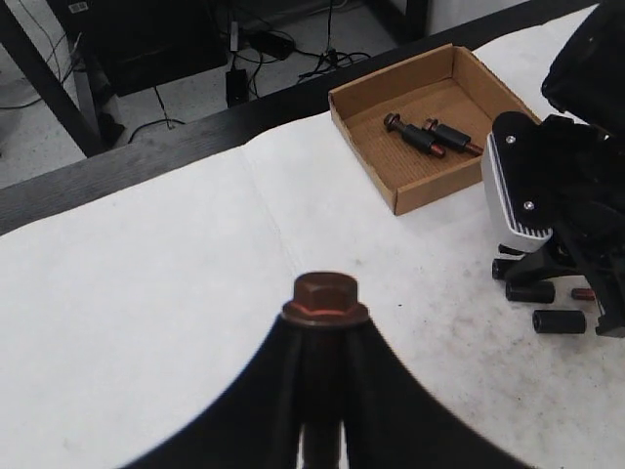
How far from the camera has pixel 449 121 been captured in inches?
20.44

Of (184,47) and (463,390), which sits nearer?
(463,390)

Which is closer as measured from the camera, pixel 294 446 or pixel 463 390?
pixel 294 446

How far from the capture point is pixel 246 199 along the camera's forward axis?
48.7 centimetres

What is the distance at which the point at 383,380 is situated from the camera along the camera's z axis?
0.08 metres

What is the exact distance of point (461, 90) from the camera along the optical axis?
544 millimetres

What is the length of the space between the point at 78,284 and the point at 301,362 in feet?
1.35

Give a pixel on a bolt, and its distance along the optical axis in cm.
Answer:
(325, 295), 10.8 cm

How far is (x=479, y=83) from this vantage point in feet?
1.70

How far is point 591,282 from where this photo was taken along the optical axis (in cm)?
29.3

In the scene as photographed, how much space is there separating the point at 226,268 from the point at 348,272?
11.2 centimetres

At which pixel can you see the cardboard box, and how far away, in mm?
[439,191], 449 mm

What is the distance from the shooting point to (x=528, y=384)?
1.177 ft

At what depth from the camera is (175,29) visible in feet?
5.25

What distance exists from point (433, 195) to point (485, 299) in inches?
4.18

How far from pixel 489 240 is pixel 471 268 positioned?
0.03 meters

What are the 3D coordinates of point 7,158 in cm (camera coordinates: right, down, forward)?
(-99.9, -17.9, 159.1)

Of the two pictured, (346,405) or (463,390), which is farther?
(463,390)

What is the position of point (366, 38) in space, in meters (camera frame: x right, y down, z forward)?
(0.197, -0.643, 1.779)
